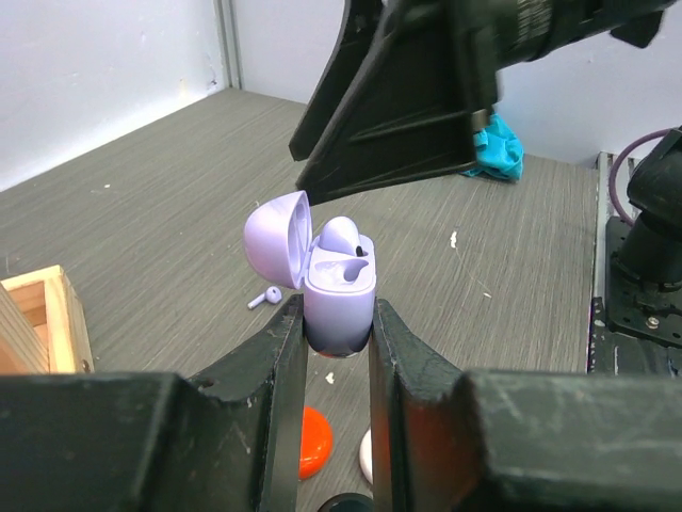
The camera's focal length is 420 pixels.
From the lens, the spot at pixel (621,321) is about 15 inches away.
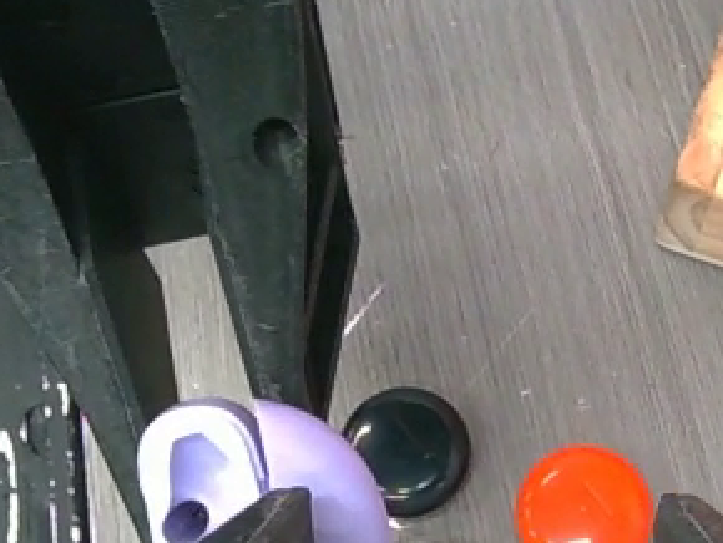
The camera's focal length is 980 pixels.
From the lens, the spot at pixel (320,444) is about 6 inches away.
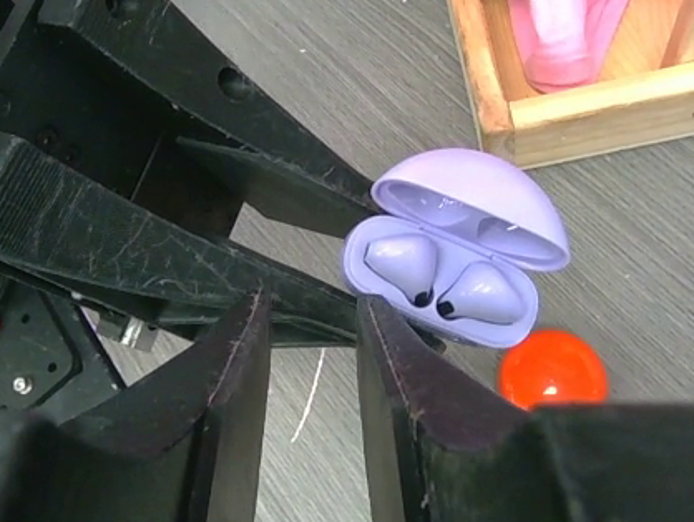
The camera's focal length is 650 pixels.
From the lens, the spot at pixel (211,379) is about 4 inches away.
